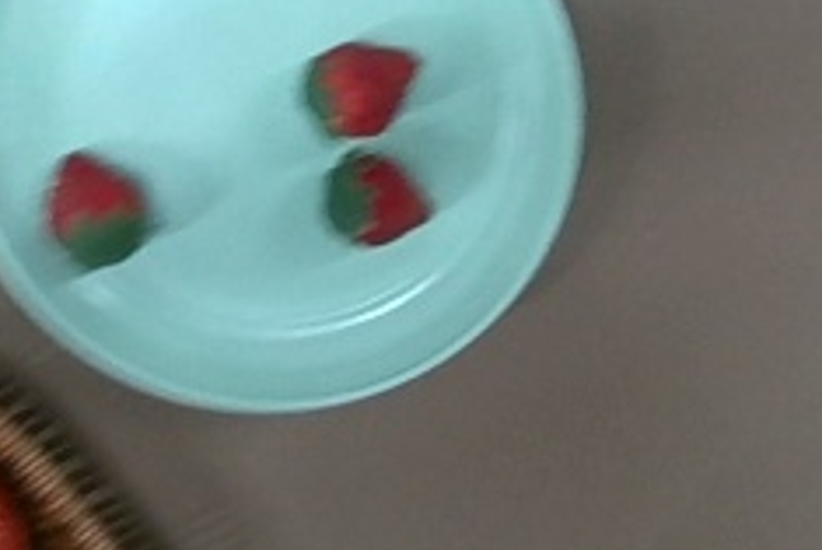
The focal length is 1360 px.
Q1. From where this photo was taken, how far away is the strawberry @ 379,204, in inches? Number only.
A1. 17.2

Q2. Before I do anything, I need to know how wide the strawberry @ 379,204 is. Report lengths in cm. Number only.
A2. 3.2

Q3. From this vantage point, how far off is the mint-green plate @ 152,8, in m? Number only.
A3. 0.438

